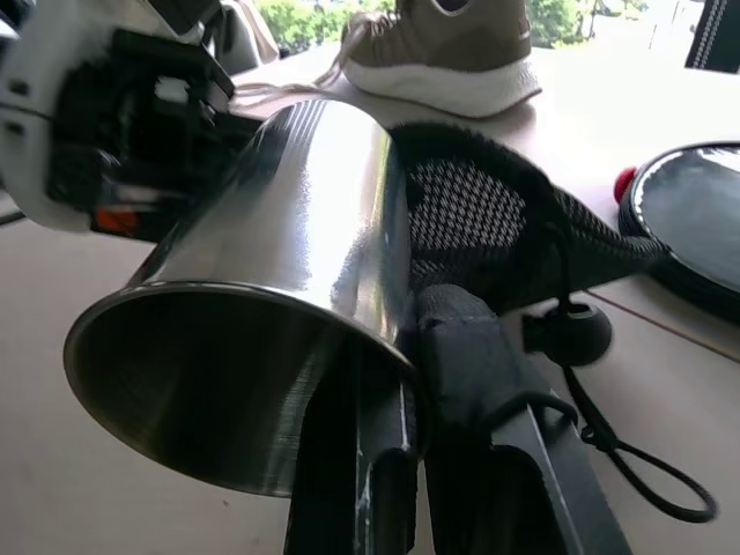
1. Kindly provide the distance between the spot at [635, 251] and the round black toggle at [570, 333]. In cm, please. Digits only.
4.9
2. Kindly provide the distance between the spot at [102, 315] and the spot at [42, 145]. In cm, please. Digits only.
8.9
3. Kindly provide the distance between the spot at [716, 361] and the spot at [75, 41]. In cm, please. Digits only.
25.9
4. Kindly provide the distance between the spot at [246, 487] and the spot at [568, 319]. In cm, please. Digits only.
12.8
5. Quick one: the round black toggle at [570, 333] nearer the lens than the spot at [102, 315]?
nope
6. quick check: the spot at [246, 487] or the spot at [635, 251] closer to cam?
spot at [246, 487]
